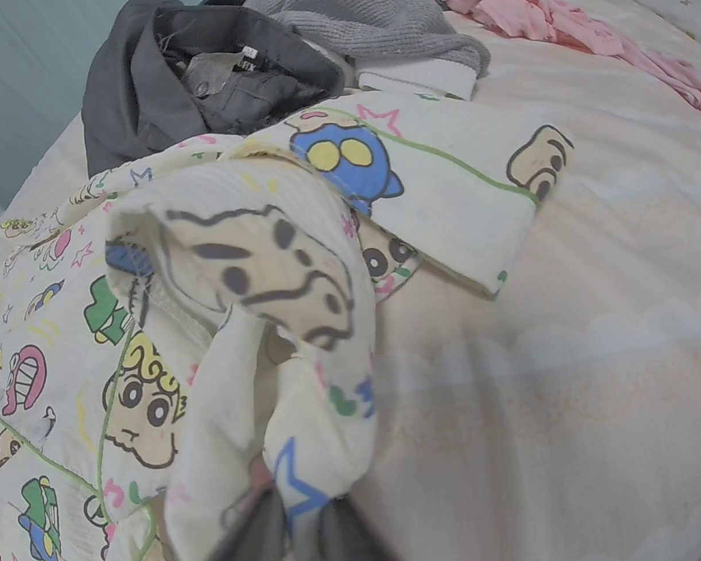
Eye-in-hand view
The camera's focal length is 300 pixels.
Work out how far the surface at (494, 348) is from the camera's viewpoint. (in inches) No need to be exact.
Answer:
4
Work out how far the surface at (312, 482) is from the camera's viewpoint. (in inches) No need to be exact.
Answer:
3
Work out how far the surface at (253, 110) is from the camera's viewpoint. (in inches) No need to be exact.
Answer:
7
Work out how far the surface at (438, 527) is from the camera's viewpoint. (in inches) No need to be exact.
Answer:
3
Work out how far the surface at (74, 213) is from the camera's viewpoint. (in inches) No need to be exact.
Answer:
7
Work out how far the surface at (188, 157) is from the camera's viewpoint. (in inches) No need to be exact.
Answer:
6
